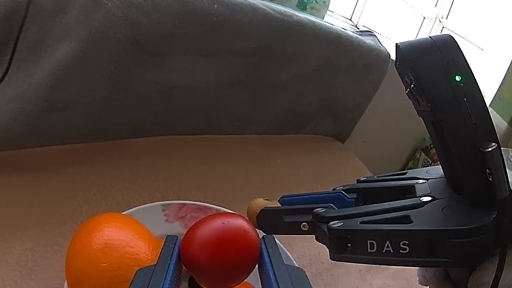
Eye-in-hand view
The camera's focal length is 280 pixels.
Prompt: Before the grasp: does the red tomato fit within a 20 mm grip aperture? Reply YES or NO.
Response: NO

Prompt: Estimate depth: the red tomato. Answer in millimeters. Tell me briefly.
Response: The red tomato sits 102 mm from the camera.

